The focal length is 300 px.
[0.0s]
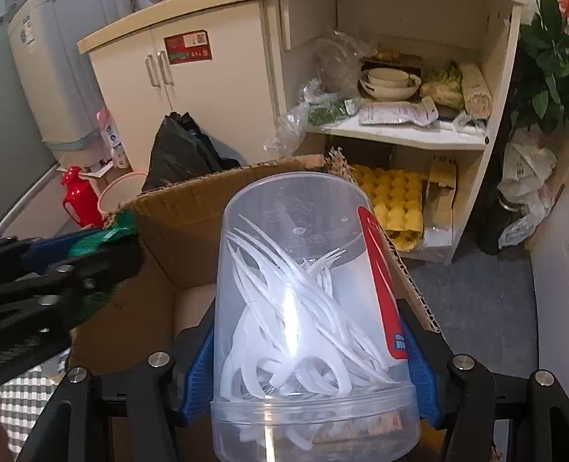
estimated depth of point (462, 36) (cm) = 63
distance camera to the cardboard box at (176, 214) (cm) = 28
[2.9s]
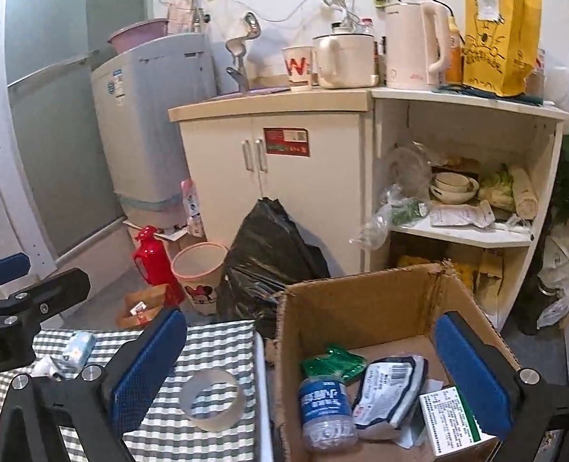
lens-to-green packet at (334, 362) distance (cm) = 39
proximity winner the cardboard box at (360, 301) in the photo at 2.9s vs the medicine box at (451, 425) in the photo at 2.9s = medicine box
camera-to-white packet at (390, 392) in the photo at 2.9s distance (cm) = 32
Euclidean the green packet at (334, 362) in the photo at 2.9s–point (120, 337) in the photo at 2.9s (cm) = 37
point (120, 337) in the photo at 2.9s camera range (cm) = 45
